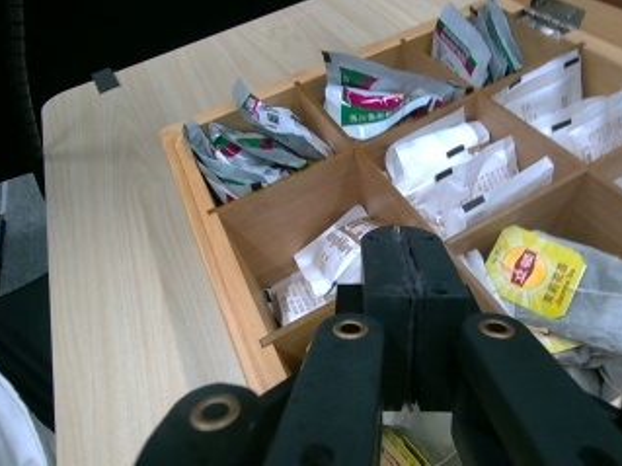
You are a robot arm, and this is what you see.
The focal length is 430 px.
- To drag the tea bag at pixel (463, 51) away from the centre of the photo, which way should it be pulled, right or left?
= right
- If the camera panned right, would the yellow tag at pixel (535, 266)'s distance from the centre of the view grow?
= no
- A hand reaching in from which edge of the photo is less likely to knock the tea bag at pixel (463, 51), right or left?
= left
